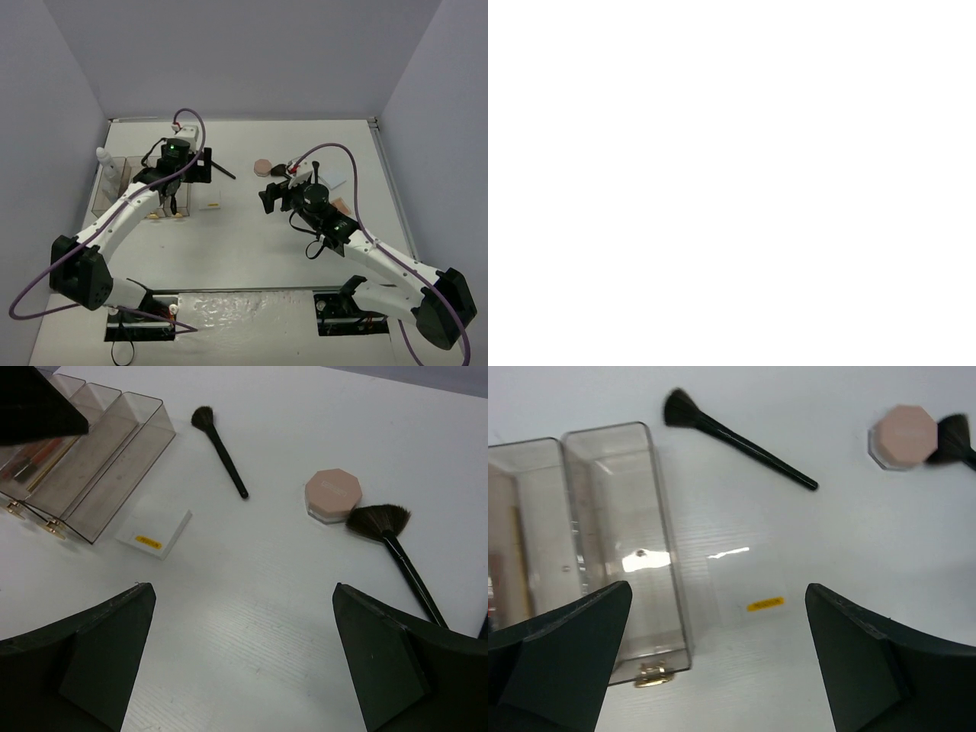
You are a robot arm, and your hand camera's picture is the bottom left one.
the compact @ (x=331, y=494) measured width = 6.5 centimeters
